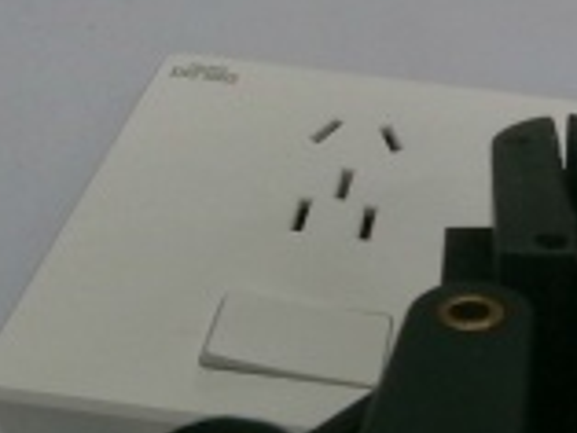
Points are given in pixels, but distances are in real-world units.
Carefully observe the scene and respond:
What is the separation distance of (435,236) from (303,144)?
0.119 ft

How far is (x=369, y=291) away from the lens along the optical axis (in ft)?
0.472

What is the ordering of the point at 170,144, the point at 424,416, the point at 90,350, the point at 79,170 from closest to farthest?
the point at 424,416
the point at 90,350
the point at 170,144
the point at 79,170

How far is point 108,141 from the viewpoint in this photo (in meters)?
0.211

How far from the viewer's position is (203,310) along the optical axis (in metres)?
0.146

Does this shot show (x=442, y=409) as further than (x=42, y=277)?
No

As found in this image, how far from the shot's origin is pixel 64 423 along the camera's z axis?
142 millimetres

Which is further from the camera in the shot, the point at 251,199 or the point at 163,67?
the point at 163,67

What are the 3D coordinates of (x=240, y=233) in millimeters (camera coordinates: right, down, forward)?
(-8, 3, 156)

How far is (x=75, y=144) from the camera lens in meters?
0.212

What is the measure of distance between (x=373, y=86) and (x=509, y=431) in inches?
5.16

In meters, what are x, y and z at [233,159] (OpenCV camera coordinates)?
(-0.010, -0.012, 0.169)

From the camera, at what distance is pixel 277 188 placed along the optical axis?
0.533ft

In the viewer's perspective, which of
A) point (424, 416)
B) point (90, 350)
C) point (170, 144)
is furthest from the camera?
point (170, 144)

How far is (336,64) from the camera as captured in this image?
0.225 meters

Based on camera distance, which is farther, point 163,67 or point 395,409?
point 163,67

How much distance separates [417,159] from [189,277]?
1.98 inches

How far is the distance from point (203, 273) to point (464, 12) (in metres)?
0.130

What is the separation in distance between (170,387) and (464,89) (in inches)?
3.47

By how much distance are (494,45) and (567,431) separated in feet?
0.543

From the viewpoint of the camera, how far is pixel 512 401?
5.9cm

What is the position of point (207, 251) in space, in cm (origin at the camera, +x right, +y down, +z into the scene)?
(-1.4, 0.6, 15.4)

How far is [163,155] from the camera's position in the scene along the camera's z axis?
171 mm
